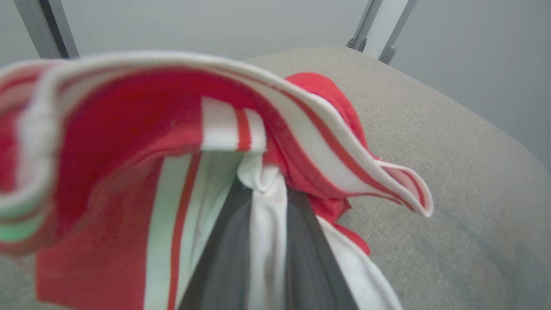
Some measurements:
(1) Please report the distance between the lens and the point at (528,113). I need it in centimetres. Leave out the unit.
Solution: 64.0
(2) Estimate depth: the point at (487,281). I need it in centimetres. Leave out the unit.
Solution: 19.0
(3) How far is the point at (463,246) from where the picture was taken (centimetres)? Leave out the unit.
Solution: 20.7
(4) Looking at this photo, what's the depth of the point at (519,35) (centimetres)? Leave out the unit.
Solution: 57.9
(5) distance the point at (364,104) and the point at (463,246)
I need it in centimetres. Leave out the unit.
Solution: 20.7
